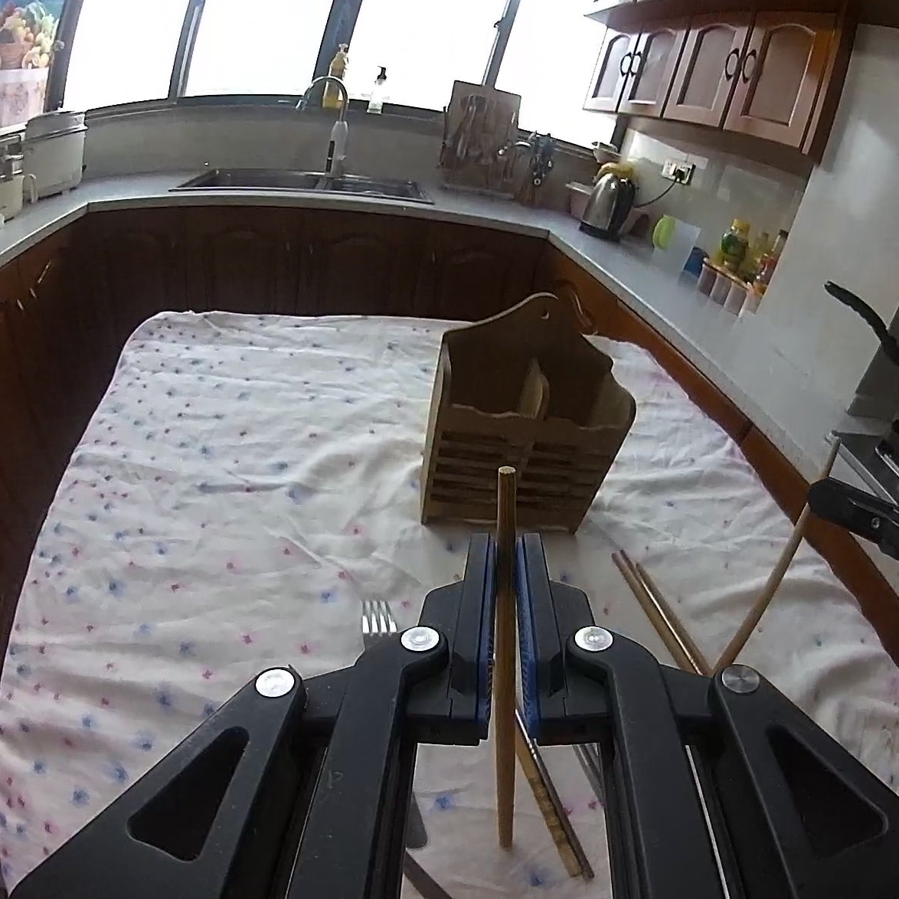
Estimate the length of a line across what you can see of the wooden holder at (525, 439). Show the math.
True size ≈ 15.3 cm
Edges: (430, 405), (634, 418)
Apparent size = √((634 - 430)² + (418 - 405)²) = 204 px
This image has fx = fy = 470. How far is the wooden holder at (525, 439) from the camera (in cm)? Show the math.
Depth = focal length · true size / apparent size = 470 · 15.3 / 204 = 35.2 cm
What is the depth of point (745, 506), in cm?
51.1
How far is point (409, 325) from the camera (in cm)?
63.0
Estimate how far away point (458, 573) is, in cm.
34.9
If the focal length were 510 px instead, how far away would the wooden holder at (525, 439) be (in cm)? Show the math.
Depth = focal length · true size / apparent size = 510 · 15.3 / 204 = 38.2 cm
